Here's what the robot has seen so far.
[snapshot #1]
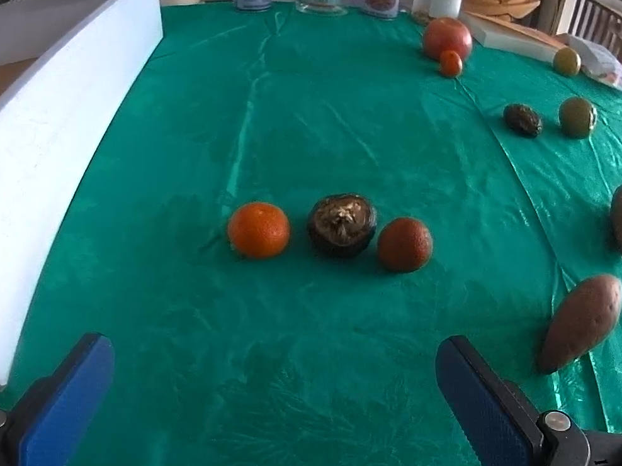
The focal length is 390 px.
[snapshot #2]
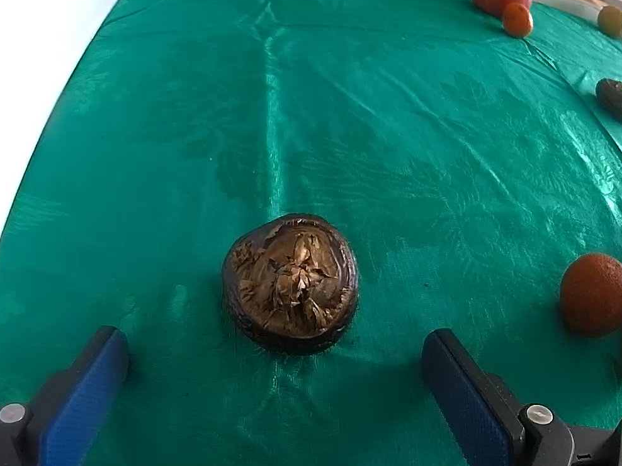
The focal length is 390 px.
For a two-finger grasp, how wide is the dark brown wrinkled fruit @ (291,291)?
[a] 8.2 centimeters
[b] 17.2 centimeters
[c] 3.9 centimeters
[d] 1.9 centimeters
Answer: c
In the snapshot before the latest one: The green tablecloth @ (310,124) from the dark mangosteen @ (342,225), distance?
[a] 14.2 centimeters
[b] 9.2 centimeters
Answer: a
